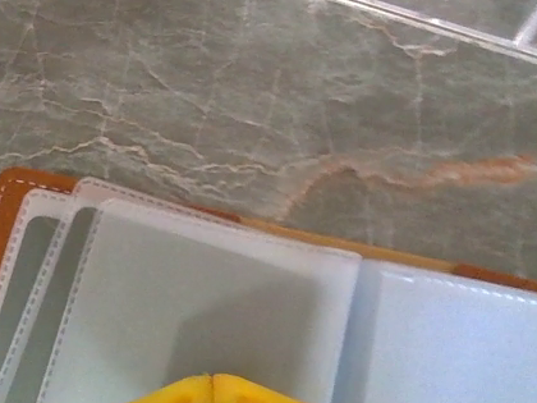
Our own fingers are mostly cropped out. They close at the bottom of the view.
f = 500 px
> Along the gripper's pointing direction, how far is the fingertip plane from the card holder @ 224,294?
16 millimetres more.
